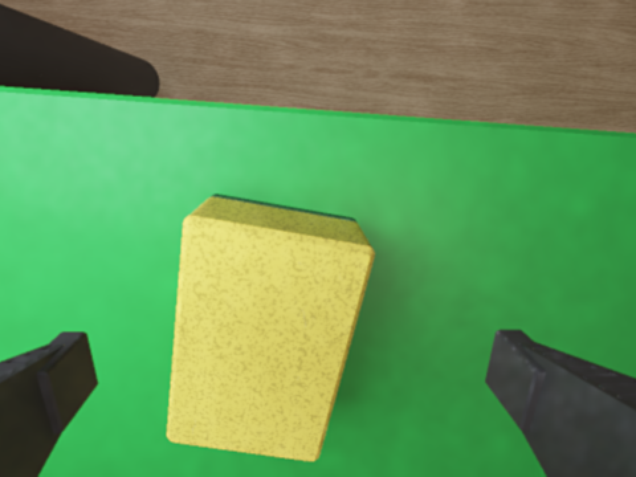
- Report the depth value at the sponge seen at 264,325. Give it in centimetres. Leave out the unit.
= 12.6
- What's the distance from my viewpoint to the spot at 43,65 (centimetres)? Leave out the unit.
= 39.1
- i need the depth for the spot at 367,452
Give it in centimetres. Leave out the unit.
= 20.3
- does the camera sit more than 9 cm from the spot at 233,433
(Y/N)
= Y
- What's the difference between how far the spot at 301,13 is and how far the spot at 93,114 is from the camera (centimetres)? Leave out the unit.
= 57.7
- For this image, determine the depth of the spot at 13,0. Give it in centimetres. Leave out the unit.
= 66.5
